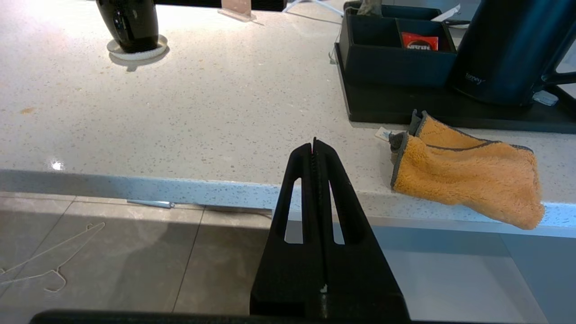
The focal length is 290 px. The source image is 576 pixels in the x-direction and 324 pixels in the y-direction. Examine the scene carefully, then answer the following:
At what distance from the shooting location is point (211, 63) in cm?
47.7

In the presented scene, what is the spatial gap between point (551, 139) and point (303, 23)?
0.470m

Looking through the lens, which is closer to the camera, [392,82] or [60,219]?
[392,82]

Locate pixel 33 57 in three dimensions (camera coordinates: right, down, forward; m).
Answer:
(-0.424, -0.175, 0.475)

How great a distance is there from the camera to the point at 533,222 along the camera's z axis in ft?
0.923

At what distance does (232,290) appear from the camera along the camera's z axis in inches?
39.95

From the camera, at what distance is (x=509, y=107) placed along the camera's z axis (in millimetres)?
410

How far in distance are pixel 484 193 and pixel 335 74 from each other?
274 mm

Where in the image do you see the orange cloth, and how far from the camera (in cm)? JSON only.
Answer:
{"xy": [468, 180], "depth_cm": 29.2}

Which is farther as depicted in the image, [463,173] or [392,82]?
[392,82]

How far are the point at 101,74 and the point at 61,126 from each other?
131mm

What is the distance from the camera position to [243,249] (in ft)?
3.692

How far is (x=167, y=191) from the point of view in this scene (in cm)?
30.0

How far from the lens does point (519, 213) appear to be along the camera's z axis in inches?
11.02

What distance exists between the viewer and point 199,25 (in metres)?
0.592

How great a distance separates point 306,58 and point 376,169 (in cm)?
26.9

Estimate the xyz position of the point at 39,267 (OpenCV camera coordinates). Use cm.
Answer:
(-87.7, 36.8, 100.5)

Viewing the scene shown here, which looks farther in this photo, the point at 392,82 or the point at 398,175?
the point at 392,82
